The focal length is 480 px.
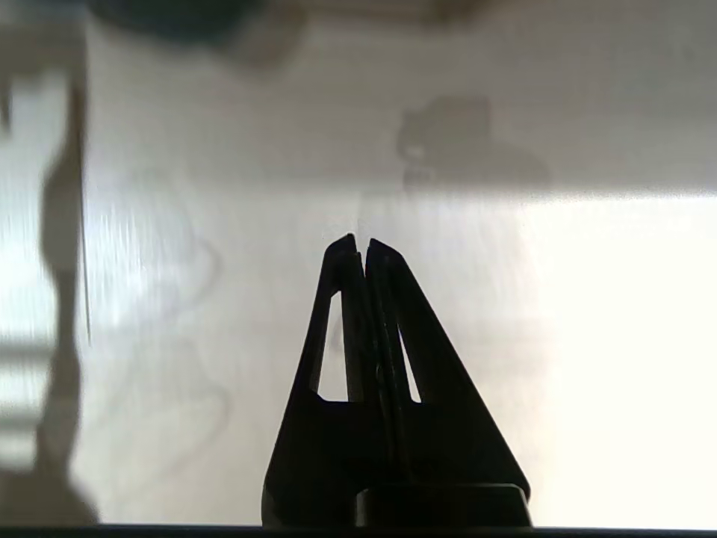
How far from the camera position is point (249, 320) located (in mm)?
380

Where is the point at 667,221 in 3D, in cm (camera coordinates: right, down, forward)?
(26.2, -4.0, 42.4)

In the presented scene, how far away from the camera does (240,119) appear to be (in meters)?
0.35

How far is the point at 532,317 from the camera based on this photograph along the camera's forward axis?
16.46 inches

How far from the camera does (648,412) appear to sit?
1.494 ft

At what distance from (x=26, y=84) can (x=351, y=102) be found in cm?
23.6

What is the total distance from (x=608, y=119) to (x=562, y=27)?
8.1cm

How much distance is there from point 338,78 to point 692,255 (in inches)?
13.38

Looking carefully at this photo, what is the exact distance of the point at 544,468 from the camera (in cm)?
44.5

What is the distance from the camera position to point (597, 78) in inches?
15.34

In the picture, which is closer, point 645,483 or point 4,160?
point 4,160

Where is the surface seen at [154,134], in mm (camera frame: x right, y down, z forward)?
(-151, -100, 346)

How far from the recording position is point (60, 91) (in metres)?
0.33

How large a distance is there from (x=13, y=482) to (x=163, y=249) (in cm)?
23.1

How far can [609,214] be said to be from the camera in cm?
41.3

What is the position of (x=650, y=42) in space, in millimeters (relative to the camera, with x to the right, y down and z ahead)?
(229, -178, 391)

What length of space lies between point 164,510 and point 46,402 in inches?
5.25

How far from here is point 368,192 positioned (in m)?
0.38

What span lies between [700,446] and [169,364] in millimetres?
493
